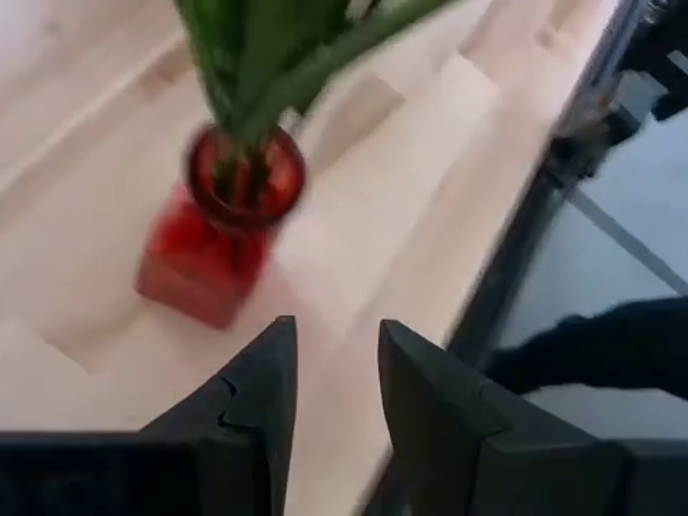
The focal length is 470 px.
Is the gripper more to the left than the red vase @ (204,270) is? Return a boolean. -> False
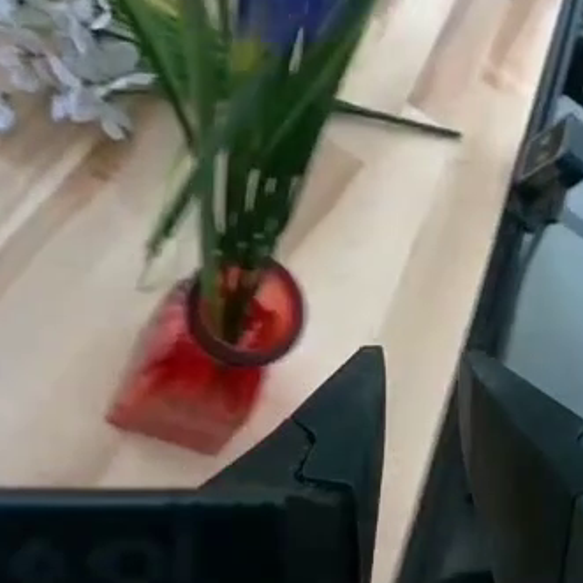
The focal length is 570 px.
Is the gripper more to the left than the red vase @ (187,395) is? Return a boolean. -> False
